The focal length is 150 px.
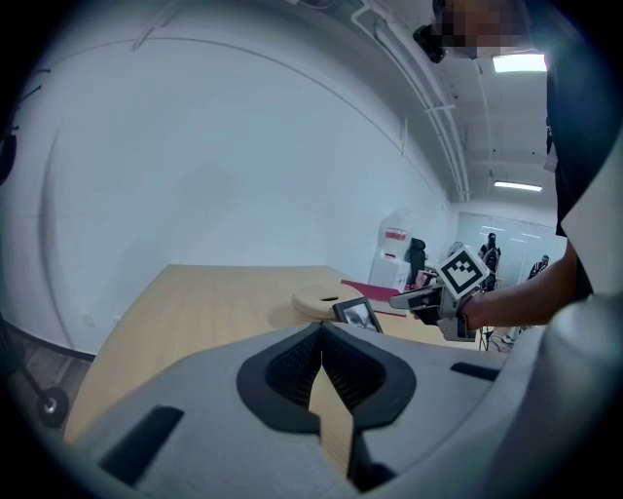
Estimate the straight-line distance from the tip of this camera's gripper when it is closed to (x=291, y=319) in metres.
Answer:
0.333

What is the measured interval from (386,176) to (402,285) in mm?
1116

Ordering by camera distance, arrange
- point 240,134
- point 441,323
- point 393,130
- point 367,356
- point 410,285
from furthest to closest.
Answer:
point 410,285
point 393,130
point 240,134
point 441,323
point 367,356

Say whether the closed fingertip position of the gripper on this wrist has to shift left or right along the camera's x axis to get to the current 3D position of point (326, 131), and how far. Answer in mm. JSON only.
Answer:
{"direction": "right", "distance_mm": 76}

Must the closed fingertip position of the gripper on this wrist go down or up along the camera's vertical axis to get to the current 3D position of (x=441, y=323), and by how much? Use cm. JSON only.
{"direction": "down", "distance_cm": 7.9}

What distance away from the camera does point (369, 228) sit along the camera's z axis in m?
1.299

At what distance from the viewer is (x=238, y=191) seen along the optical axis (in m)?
0.689

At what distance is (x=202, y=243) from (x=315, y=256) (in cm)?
70.4

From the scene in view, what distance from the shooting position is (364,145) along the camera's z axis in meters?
1.088

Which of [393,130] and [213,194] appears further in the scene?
[393,130]

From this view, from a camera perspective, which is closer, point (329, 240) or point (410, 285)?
point (329, 240)

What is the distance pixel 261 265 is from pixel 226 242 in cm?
24.0

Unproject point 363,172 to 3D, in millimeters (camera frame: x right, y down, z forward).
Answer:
(416, -668, 1135)

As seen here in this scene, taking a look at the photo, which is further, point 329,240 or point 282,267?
point 329,240

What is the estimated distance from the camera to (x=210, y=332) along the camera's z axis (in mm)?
274

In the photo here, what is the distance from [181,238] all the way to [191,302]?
1.367ft

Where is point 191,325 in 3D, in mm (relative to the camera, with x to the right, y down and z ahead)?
(-301, 182, 274)

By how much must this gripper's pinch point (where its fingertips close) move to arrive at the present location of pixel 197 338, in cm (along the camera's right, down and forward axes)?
(-26.6, 14.1, 13.3)

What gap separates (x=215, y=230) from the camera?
2.185 ft

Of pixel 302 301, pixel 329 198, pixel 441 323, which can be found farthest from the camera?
pixel 329 198

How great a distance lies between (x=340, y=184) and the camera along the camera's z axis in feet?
3.389

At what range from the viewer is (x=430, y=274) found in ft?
5.035

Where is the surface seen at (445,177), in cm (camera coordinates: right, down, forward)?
(305.8, -169.9, 256.6)

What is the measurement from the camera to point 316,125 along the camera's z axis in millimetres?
832

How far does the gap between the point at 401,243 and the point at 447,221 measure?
321.6cm

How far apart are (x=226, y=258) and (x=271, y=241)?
10.61 inches

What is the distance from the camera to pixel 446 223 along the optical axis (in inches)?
117.91
